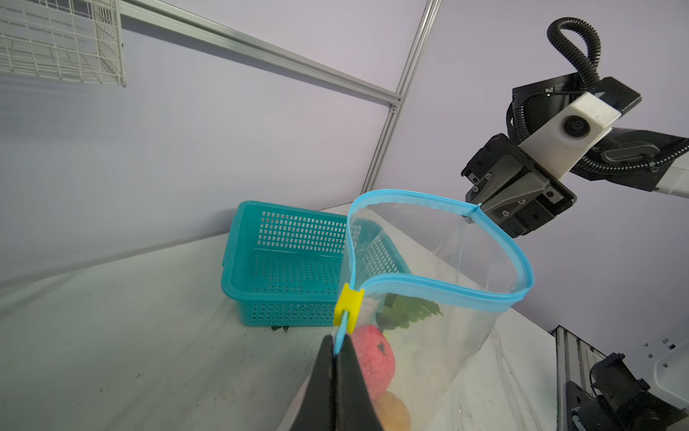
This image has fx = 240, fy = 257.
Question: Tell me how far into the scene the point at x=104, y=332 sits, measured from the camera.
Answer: Approximately 34.6 centimetres

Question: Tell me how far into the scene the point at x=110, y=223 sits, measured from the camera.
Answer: Approximately 43.9 centimetres

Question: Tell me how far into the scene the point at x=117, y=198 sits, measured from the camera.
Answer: Approximately 42.8 centimetres

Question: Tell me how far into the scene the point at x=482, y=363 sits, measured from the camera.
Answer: Approximately 50.2 centimetres

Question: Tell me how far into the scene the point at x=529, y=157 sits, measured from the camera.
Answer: Approximately 24.7 centimetres

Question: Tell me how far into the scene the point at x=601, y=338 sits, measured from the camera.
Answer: Approximately 64.7 centimetres

